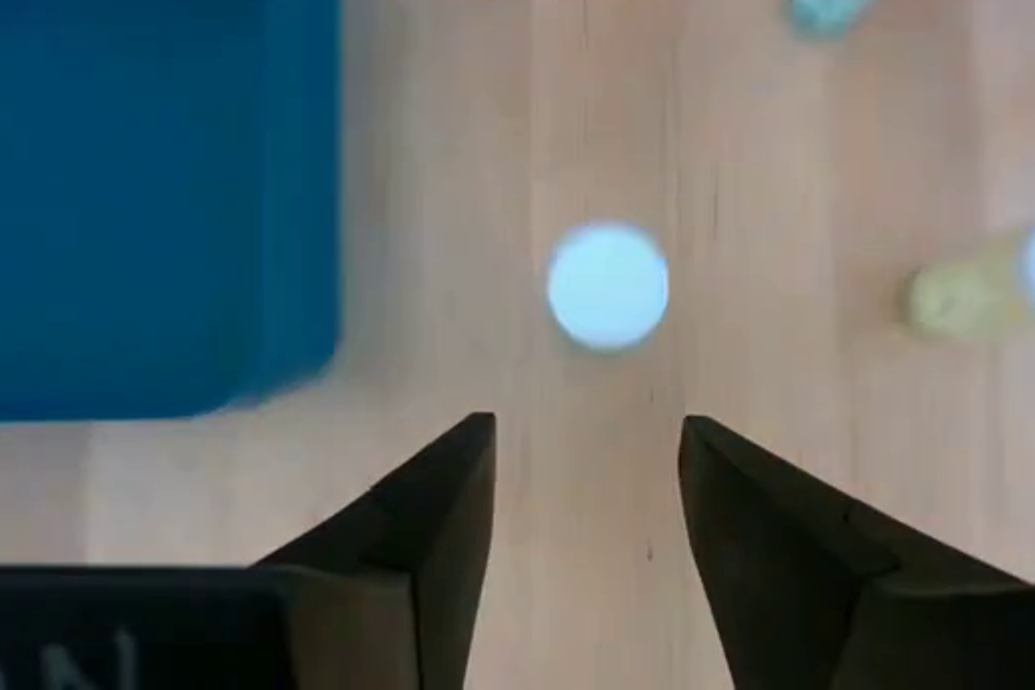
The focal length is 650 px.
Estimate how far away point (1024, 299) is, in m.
0.160
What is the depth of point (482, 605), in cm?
19.3
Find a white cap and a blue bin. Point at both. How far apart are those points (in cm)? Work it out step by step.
White cap: pixel (608, 273), depth ≈ 14.0 cm
Blue bin: pixel (114, 97), depth ≈ 21.4 cm
Offset in the image plane ≈ 16.9 cm
Depth offset = 21.4 - 14.0 = 7.4 cm
Total distance = sqrt(offset in the image plane^2 + depth offset^2) = sqrt(16.9^2 + 7.4^2) = 18.4 cm
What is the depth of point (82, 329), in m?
0.206
